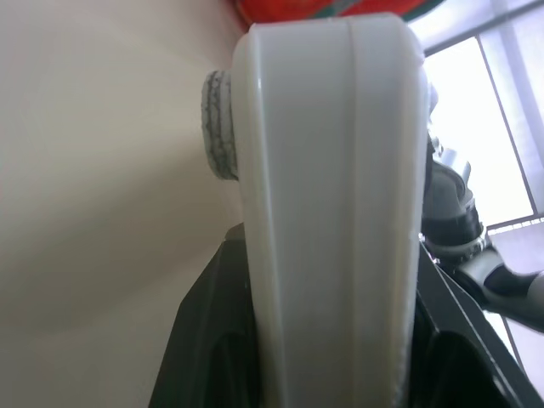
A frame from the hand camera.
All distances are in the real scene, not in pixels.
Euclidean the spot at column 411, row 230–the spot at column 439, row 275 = 0.02 m
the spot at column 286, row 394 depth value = 0.06 m
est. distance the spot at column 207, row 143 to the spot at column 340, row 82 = 0.03 m
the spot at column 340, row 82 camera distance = 0.06 m
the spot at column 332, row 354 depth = 0.06 m
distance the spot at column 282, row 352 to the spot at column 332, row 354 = 0.01 m
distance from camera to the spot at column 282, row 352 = 0.06 m
